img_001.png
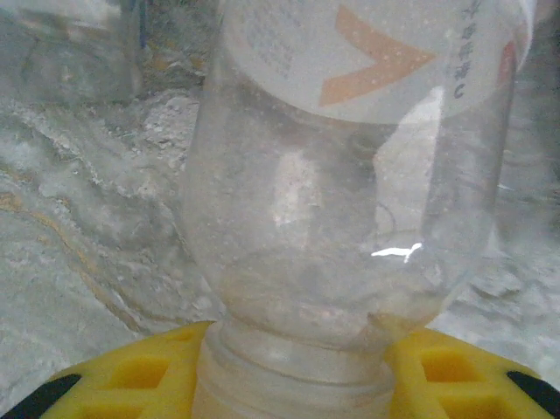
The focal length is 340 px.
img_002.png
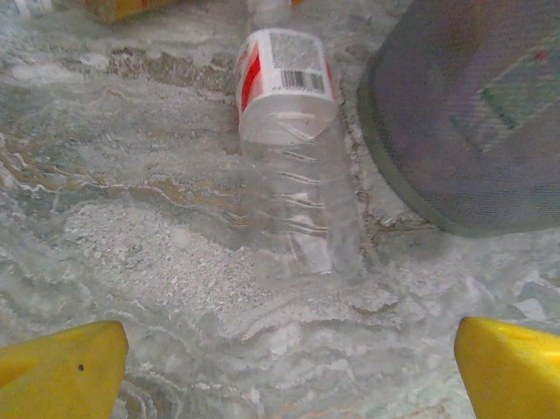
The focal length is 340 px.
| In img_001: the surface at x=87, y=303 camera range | 131 mm |
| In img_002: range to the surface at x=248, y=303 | 219 mm |
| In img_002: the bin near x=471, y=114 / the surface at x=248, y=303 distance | 180 mm |
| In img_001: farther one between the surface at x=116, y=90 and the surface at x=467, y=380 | the surface at x=116, y=90 |
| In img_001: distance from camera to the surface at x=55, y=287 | 128 mm |
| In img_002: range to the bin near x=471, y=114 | 204 mm |
